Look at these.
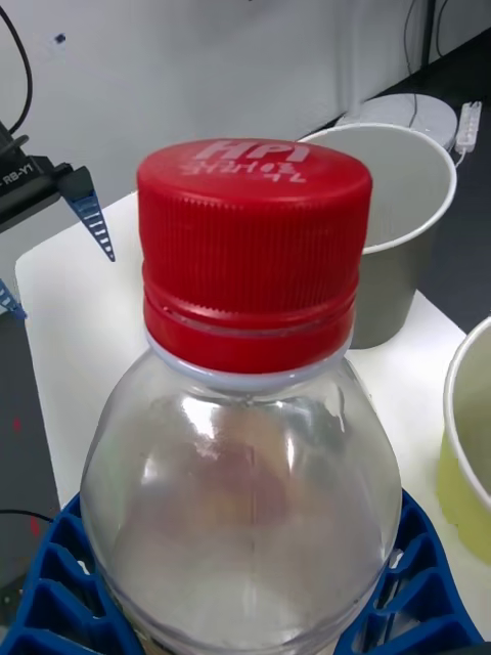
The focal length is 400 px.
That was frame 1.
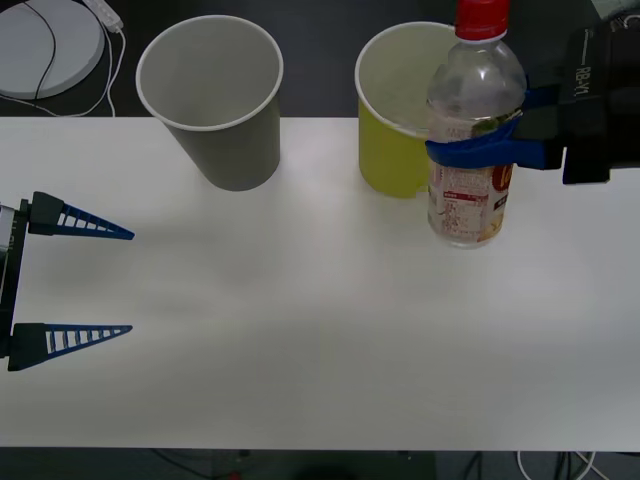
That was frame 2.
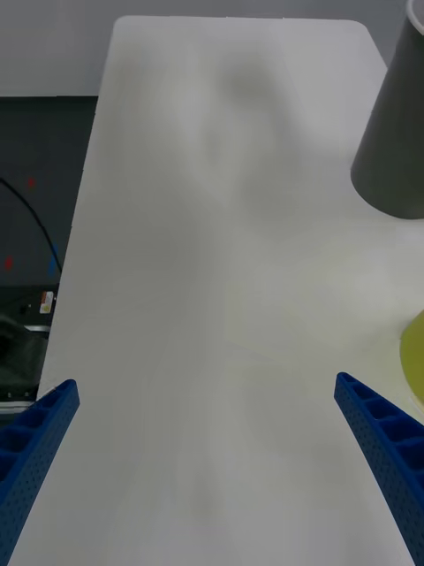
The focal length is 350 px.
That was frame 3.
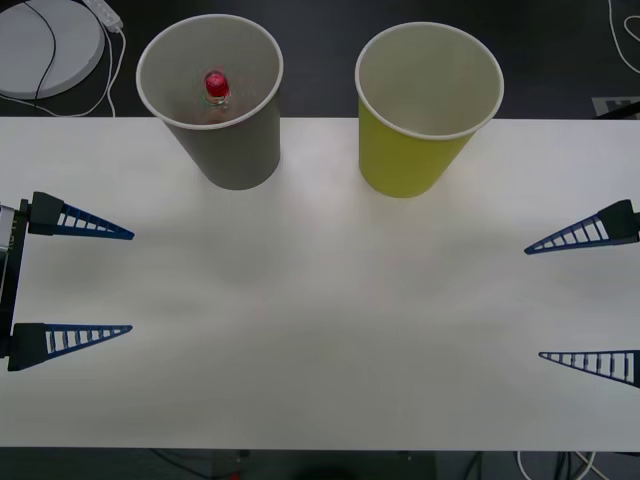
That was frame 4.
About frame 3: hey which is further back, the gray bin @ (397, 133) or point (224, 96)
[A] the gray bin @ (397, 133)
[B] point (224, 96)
B
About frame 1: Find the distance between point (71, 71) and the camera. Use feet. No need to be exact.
5 ft.
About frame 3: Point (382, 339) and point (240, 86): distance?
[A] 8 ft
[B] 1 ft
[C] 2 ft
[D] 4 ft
C
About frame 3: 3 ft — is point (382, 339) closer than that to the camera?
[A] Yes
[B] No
A
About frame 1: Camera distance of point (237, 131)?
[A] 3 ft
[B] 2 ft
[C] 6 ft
C
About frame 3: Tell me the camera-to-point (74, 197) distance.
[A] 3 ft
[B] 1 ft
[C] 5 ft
C
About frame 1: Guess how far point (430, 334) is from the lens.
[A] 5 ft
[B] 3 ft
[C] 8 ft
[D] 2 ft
D
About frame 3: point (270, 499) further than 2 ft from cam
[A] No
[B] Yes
A
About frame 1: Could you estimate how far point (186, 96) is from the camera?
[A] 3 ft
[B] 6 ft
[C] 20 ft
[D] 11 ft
B
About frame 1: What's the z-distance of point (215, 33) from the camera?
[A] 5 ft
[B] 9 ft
A
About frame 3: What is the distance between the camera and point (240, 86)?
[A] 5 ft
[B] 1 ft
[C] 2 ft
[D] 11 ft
C
